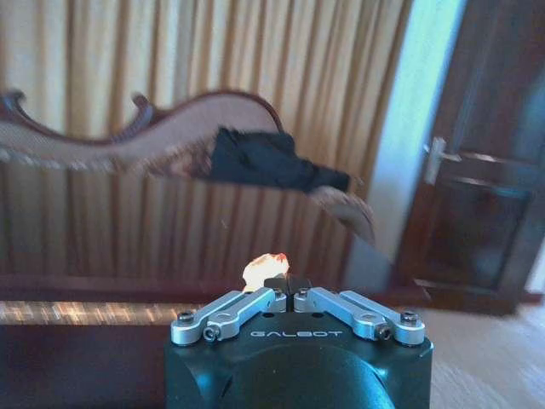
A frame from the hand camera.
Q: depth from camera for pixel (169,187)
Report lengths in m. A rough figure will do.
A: Pixel (169,187) appears at a camera distance of 0.6 meters.
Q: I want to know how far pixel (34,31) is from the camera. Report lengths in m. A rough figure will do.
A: The distance between the lens and pixel (34,31) is 1.9 meters.
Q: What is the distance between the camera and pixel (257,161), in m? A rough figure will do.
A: The distance from the camera to pixel (257,161) is 1.3 meters.
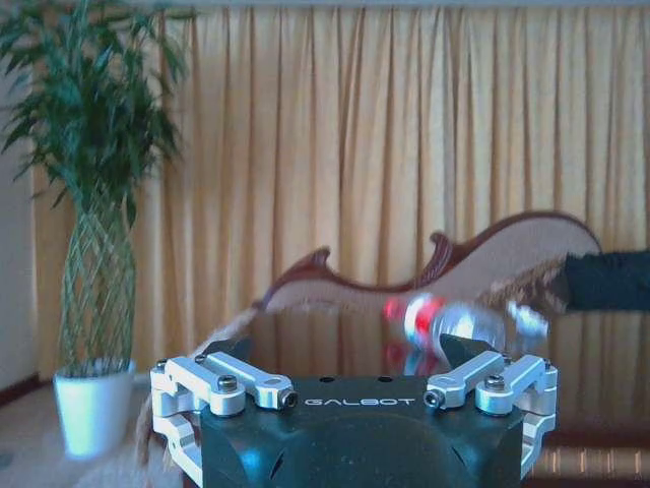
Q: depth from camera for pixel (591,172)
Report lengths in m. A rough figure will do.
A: Pixel (591,172) appears at a camera distance of 2.4 meters.
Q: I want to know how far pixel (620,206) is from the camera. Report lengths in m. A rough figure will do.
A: The distance between the lens and pixel (620,206) is 2.5 meters.
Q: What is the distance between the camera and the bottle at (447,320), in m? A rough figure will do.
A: The distance from the camera to the bottle at (447,320) is 0.5 meters.
